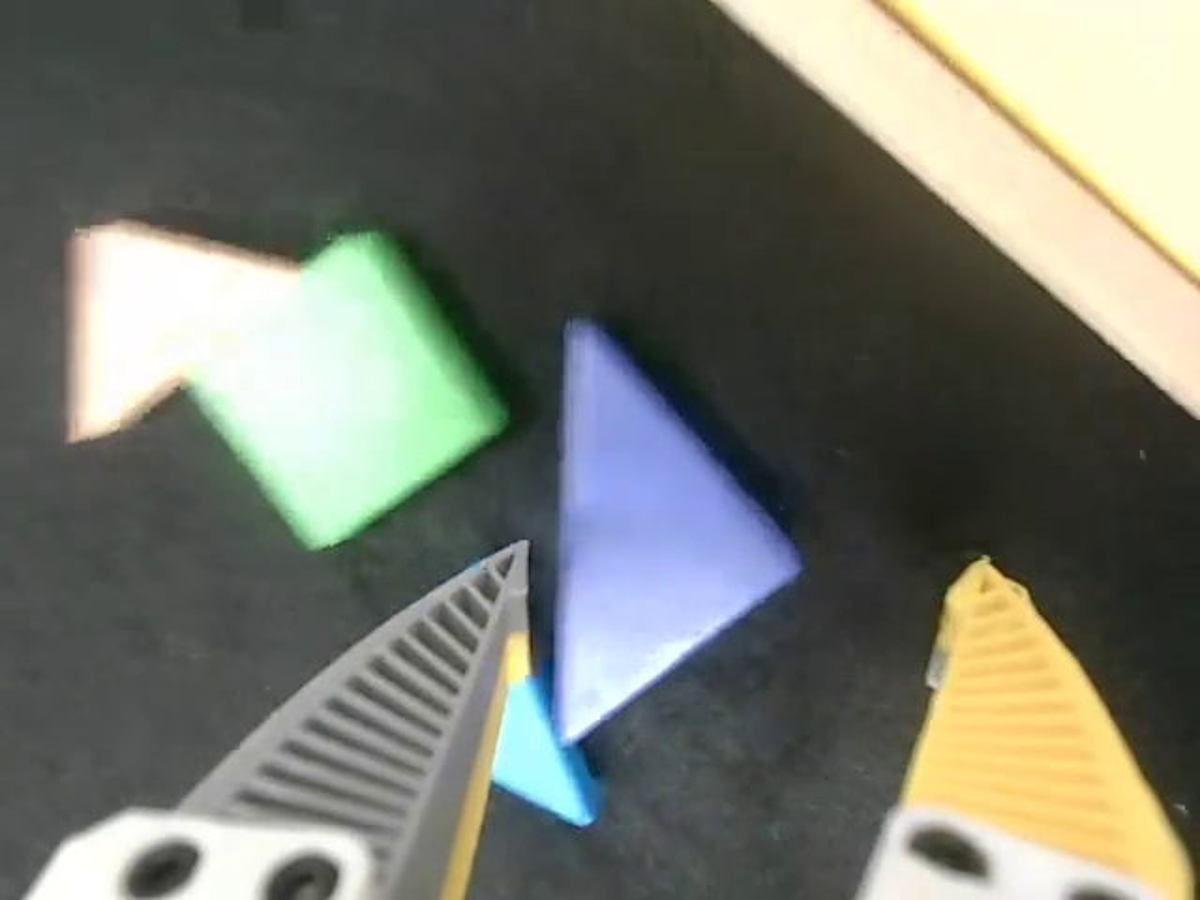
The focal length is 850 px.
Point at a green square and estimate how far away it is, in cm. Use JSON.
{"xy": [347, 383], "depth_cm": 13.2}
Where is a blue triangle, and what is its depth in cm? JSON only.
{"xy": [542, 773], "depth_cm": 14.2}
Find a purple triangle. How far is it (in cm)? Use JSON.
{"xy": [647, 535], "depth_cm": 12.7}
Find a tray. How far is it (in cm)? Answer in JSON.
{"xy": [975, 177], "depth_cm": 11.3}
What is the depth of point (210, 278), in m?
0.136
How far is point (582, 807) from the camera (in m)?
0.142
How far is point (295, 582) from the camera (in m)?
0.149
